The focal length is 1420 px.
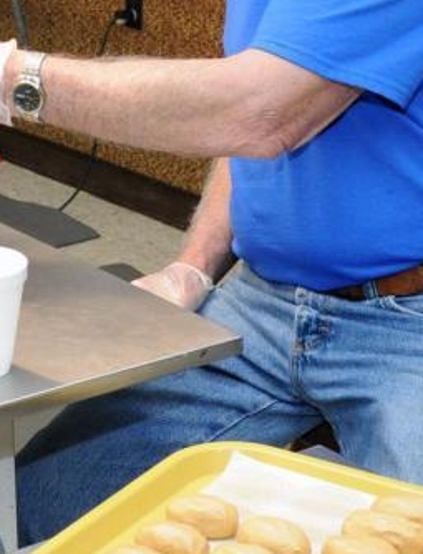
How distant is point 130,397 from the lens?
1751 millimetres

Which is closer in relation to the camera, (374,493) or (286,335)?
(374,493)

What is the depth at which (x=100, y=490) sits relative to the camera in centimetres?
168

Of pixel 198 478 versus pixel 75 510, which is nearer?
pixel 198 478

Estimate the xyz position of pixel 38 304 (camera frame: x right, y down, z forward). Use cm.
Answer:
(-18, 3, 152)

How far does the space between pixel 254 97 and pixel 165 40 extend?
249cm

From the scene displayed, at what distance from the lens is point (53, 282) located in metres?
1.58

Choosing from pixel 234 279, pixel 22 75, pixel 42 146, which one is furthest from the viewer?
pixel 42 146

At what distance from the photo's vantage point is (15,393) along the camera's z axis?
1.30m

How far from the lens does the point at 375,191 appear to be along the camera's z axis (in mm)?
1632

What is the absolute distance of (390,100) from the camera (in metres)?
1.52

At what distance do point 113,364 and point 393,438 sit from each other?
0.33m

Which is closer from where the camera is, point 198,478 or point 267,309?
point 198,478

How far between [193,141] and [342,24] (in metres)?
0.20

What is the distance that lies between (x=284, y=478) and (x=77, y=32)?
319cm

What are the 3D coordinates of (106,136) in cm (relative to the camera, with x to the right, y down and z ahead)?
(-11, -15, 154)

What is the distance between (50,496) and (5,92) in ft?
1.67

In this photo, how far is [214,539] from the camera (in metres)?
1.16

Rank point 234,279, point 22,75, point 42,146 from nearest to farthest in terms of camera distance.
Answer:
point 22,75
point 234,279
point 42,146

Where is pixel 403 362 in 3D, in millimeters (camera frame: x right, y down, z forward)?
(212, 93, 1604)

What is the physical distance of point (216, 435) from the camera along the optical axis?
1702 mm

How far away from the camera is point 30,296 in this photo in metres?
1.54

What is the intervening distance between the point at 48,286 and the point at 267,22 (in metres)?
0.38
